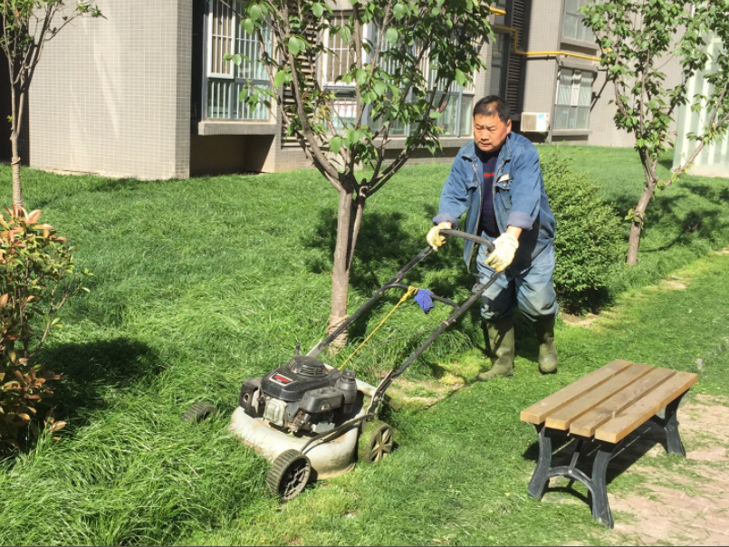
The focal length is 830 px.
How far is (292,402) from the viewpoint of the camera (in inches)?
167

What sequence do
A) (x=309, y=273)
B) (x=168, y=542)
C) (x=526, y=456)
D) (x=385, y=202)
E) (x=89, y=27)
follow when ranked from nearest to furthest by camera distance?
(x=168, y=542)
(x=526, y=456)
(x=309, y=273)
(x=385, y=202)
(x=89, y=27)

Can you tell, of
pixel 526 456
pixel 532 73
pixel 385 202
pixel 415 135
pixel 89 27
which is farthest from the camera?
pixel 532 73

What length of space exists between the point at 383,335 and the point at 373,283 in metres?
1.17

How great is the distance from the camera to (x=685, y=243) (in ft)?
39.2

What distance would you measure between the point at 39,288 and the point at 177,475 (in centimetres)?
121

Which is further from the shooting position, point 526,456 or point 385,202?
point 385,202

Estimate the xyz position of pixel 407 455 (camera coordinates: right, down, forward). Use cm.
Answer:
(25, 104, 472)

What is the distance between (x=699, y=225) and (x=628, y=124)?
14.2 ft

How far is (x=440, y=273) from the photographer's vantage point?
8.12 m

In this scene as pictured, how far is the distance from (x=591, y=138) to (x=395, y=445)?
95.9 ft

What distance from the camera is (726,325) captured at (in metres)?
7.98

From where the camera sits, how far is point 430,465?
15.2 ft

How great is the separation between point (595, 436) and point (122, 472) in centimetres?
233

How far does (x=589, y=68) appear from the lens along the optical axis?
2971 cm

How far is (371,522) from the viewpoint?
3998 millimetres

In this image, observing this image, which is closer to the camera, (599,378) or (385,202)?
(599,378)

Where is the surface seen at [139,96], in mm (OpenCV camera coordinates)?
(-3622, -2843, 13221)

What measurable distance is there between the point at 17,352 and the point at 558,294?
5467mm

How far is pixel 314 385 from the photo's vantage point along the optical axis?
4.36 metres

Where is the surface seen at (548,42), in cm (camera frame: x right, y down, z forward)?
(612, -771, 2754)

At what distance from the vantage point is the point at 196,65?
13.6m

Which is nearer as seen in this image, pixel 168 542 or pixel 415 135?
pixel 168 542
